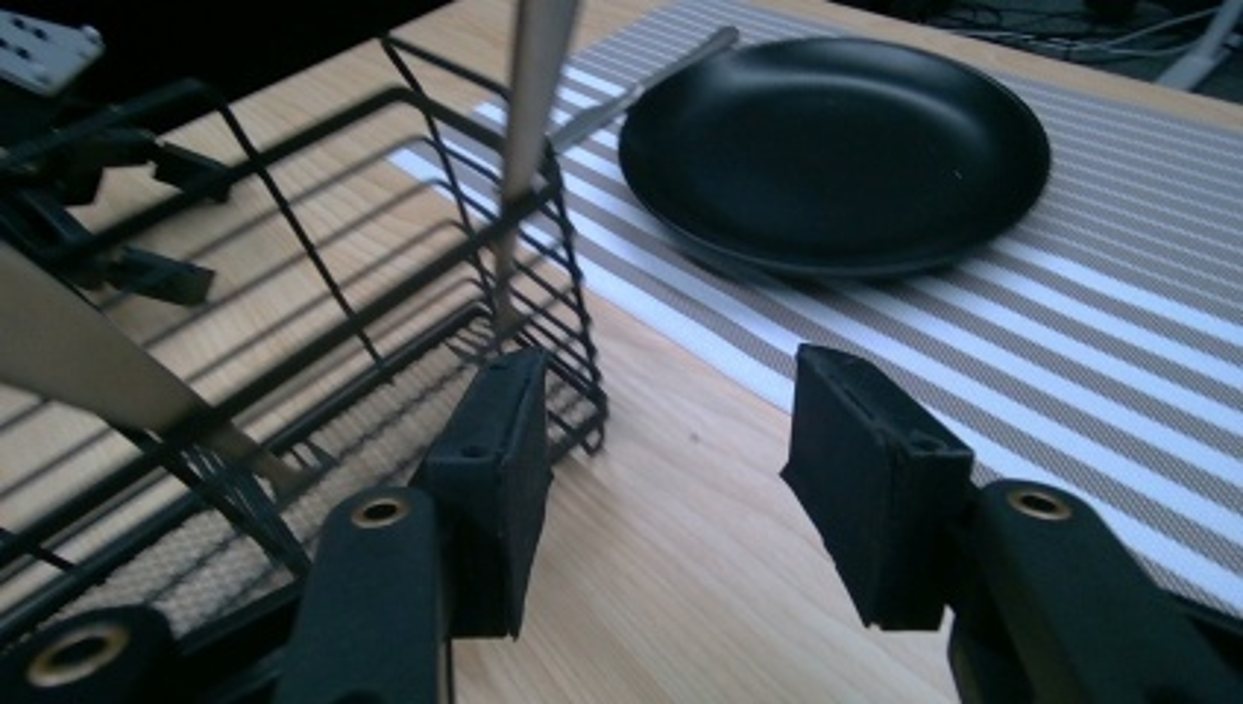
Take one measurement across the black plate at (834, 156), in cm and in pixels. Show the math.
Physical size ≈ 20.5 cm
Opposite edges: (620, 158), (1048, 158)
Size in pixels = 1048 - 620 = 428 px
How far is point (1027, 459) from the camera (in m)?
0.232
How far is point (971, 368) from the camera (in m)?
0.259
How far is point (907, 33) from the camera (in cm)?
43.9
